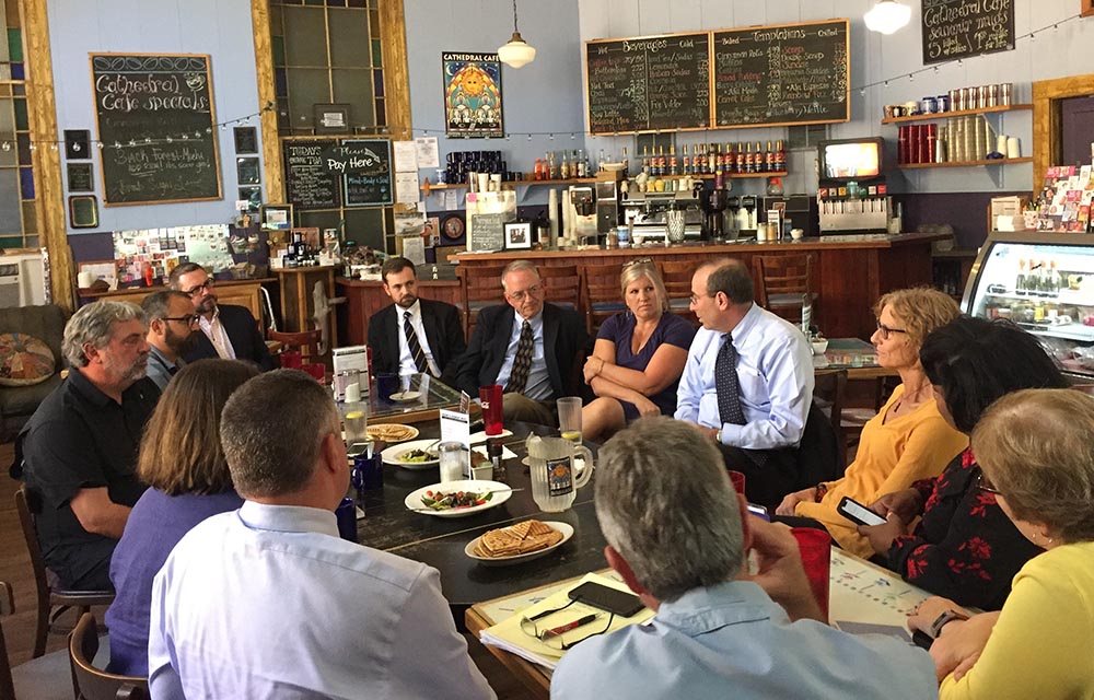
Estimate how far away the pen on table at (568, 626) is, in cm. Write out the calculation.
Edge pixels: (539, 637), (597, 616)
Real size ≈ 11.6 cm
Apparent size = √((597 − 539)² + (637 − 616)²) = 62 px
Focal length ≈ 1060 px
Depth = focal length × real size ÷ apparent size = 1060 × 11.6 ÷ 62 = 198.3 cm
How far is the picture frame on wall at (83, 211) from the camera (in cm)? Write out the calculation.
Edge pixels: (83, 194), (83, 229)
Real size ≈ 30.1 cm
Apparent size = 229 − 194 = 35 px
Depth = focal length × real size ÷ apparent size = 1060 × 30.1 ÷ 35 = 911.6 cm
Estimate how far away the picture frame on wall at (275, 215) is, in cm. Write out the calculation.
Edge pixels: (261, 217), (293, 217)
Real size ≈ 29.3 cm
Apparent size = 293 − 261 = 32 px
Depth = focal length × real size ÷ apparent size = 1060 × 29.3 ÷ 32 = 970.6 cm
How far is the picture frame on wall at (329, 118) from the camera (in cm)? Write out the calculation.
Edge pixels: (313, 118), (350, 118)
Real size ≈ 35.9 cm
Apparent size = 350 − 313 = 37 px
Depth = focal length × real size ÷ apparent size = 1060 × 35.9 ÷ 37 = 1028.5 cm
